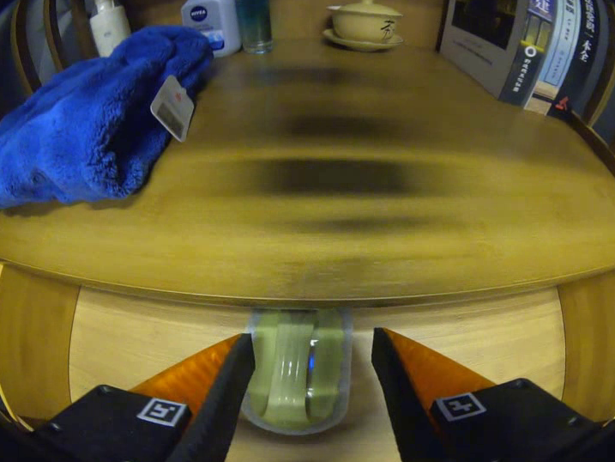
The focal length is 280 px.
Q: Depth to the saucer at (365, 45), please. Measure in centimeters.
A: approximately 22.4 centimeters
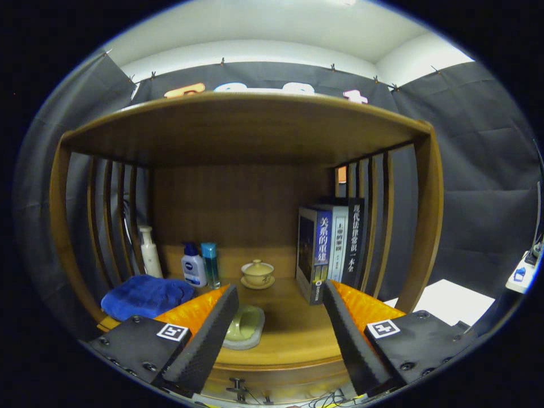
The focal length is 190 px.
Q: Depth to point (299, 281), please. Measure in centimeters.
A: approximately 45.2 centimeters
